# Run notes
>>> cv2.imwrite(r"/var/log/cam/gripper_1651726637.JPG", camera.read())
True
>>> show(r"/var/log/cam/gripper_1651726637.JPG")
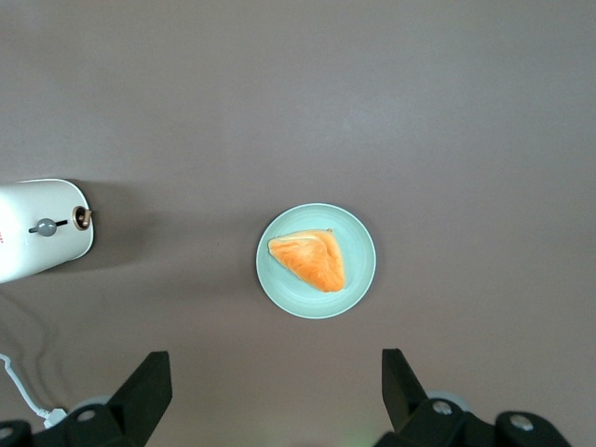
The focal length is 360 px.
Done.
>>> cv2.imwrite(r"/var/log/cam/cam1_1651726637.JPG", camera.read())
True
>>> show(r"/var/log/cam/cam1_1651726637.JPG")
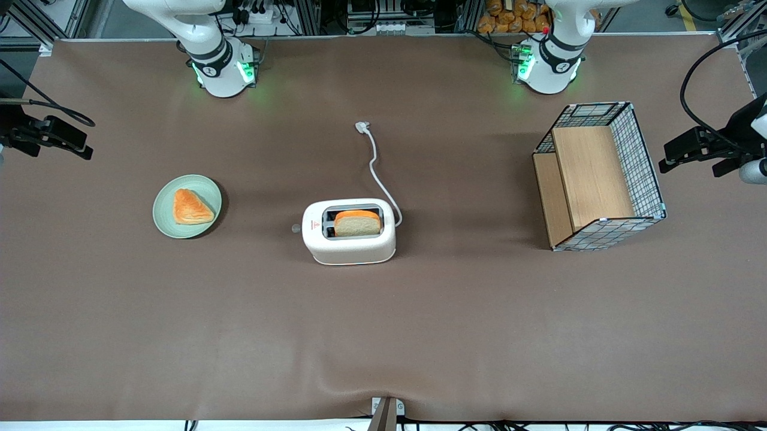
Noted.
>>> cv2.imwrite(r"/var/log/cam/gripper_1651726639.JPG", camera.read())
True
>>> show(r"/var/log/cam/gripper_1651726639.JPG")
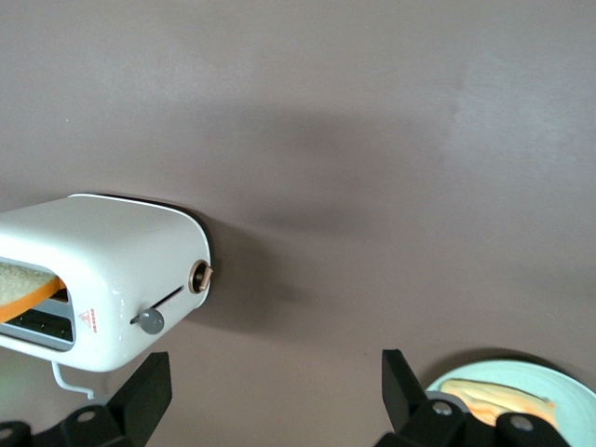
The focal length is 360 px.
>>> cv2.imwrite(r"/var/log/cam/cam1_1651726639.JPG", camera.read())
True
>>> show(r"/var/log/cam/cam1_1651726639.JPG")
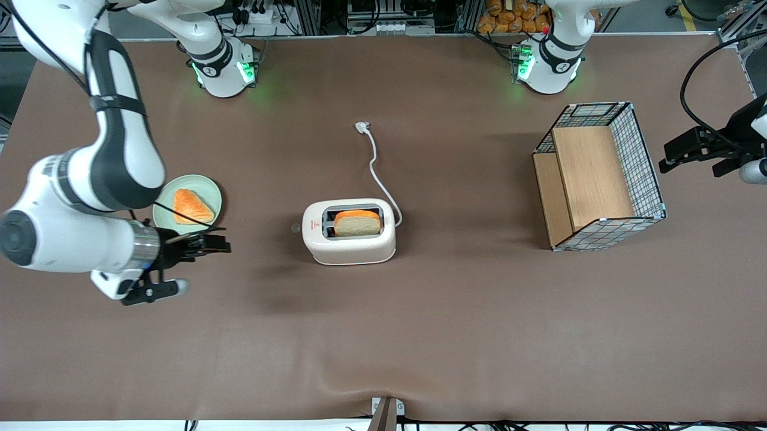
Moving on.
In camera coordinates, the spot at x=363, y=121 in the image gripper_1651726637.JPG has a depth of 58.2 cm.
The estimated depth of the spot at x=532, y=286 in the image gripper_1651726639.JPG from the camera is 35.4 cm.
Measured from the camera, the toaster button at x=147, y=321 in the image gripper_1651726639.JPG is 31.8 cm away.
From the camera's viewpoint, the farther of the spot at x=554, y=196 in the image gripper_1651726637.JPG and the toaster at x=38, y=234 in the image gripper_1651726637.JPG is the spot at x=554, y=196 in the image gripper_1651726637.JPG.
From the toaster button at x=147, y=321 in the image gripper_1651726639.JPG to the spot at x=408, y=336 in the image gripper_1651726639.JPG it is 27.5 cm.
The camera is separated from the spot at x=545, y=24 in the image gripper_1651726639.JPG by 29.9 cm.
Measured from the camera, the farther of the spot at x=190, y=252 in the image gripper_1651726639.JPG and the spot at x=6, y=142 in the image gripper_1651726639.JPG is the spot at x=6, y=142 in the image gripper_1651726639.JPG.
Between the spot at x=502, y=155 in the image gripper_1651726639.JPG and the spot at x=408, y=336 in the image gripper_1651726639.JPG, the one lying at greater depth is the spot at x=408, y=336 in the image gripper_1651726639.JPG.
